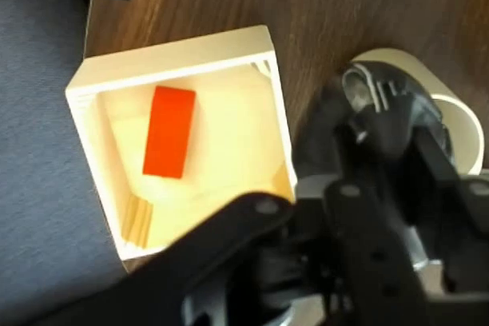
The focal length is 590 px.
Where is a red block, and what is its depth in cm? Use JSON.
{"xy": [168, 133], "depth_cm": 41.7}
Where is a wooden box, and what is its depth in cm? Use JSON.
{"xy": [175, 57], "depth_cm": 38.9}
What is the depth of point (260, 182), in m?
0.470
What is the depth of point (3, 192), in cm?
104.2
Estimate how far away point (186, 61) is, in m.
0.378
